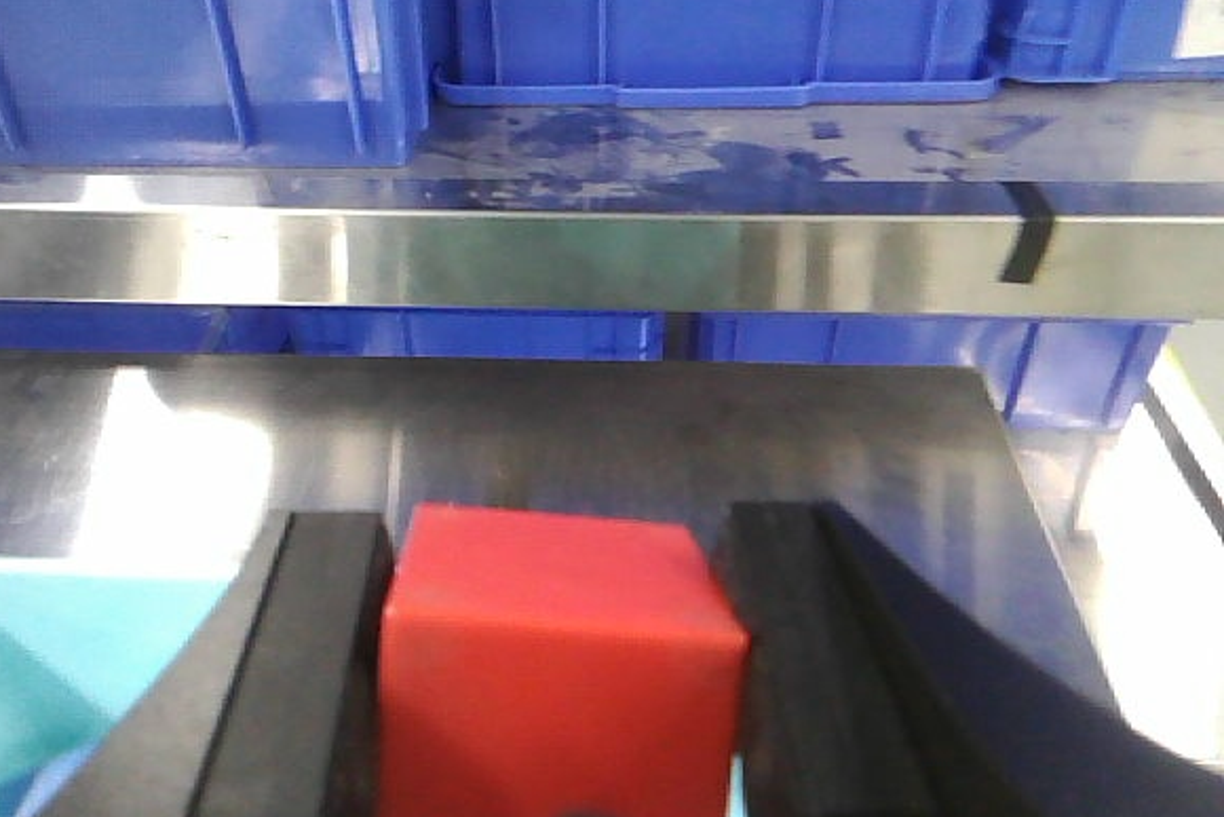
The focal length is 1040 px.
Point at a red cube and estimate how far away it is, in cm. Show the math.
Position in the image: (564, 653)
Opposite edges: (380, 668), (741, 673)
Apparent size = √((741 - 380)² + (673 - 668)²) = 361 px
Real size ≈ 3.3 cm
Depth = focal length × real size / apparent size = 1040 × 3.3 / 361 = 9.5 cm
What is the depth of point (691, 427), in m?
0.543
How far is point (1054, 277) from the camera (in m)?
0.522
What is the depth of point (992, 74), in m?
0.664
